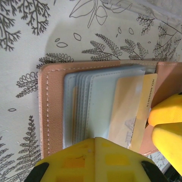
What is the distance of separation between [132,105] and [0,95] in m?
0.086

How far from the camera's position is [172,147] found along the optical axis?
3.86 inches

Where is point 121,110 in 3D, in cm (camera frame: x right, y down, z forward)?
(2.1, 1.4, 10.4)

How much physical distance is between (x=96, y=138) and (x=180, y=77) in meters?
0.122

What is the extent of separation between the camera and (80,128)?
86mm

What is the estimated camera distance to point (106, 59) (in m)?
0.099

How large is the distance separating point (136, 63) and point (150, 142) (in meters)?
0.097

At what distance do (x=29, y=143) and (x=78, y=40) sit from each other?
0.204ft

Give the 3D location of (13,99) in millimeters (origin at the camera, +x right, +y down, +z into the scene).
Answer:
(-36, 4, 68)

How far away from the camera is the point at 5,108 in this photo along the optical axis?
67 mm

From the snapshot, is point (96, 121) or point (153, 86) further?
point (153, 86)

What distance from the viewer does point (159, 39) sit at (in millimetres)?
137

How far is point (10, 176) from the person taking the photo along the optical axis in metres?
0.079

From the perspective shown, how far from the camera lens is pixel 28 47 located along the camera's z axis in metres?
0.065

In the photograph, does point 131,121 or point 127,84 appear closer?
point 127,84

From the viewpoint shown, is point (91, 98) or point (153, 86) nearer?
point (91, 98)

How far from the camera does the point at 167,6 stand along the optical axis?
0.408 feet
